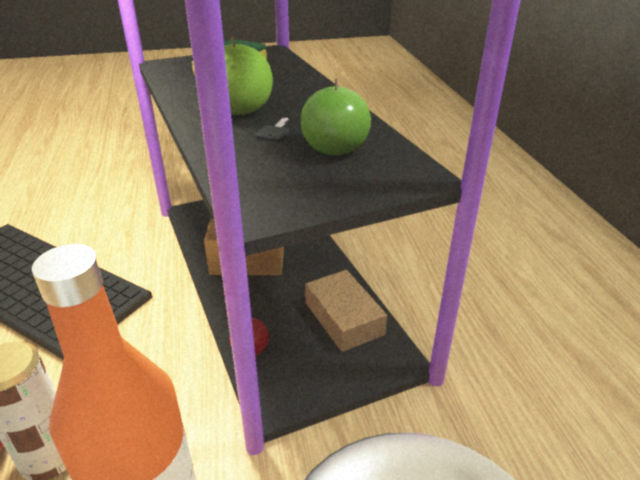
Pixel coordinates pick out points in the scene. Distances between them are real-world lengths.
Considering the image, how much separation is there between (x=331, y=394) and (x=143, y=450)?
27.0 cm

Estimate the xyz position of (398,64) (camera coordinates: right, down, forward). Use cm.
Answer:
(21.3, -47.7, 147.8)

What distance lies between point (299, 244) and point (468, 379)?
0.996ft

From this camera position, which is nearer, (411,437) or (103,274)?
(411,437)

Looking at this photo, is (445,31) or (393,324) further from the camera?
(445,31)

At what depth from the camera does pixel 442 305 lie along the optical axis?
1.727 feet

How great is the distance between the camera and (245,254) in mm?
397

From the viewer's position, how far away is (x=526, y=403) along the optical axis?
1.869 feet

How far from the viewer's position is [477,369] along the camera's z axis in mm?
607

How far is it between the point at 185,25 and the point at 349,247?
3.558 feet

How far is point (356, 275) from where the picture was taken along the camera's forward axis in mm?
722

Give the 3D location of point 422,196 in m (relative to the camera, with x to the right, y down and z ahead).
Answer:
(0.083, -0.035, 0.443)

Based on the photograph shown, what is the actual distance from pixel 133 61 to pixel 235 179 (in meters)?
0.457

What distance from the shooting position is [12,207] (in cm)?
88.4

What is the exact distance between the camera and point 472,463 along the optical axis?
0.494 metres

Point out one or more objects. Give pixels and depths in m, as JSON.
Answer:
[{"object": "bottle", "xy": [106, 383], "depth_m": 0.305}, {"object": "box", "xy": [345, 310], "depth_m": 0.619}]

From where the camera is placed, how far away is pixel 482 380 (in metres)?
0.595

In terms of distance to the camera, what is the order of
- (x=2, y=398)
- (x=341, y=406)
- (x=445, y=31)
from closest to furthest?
(x=2, y=398) → (x=341, y=406) → (x=445, y=31)
